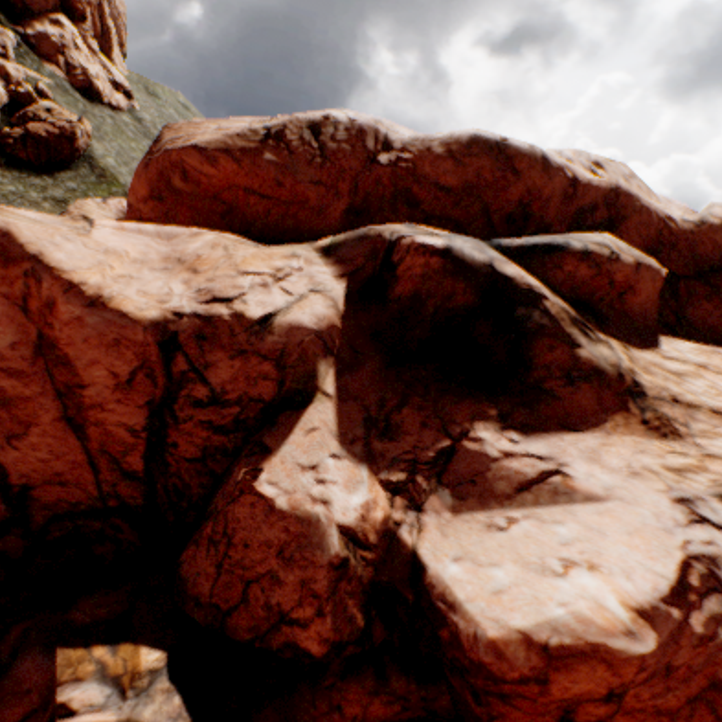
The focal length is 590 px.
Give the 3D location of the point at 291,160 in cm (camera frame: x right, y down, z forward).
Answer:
(-298, -800, 2468)

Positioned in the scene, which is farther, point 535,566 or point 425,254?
point 425,254

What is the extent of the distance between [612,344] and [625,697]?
1147cm

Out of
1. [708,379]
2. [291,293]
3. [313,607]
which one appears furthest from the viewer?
[708,379]

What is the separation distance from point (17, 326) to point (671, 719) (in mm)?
18481

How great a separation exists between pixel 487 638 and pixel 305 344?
901 centimetres

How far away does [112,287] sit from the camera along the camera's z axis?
1655 cm

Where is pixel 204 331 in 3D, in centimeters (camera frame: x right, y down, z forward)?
(-460, -81, 1686)

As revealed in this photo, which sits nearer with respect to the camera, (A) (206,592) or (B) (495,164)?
(A) (206,592)

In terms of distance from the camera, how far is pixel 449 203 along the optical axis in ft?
80.5

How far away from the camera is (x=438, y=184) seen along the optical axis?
24.4m

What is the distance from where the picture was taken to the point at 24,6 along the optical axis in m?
70.2

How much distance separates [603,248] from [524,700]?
15799mm

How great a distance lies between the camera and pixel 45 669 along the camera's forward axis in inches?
471

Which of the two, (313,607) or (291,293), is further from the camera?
(291,293)

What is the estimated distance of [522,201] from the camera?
2423cm

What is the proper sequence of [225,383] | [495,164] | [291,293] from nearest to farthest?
1. [225,383]
2. [291,293]
3. [495,164]

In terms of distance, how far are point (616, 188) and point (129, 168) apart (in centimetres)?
5312

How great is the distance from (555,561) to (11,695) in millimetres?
12590

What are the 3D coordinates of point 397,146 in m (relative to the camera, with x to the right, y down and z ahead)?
(1.35, -8.83, 26.07)

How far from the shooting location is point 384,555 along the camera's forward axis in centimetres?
1396

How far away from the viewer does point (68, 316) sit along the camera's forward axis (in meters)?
15.5

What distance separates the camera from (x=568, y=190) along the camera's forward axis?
24989 millimetres
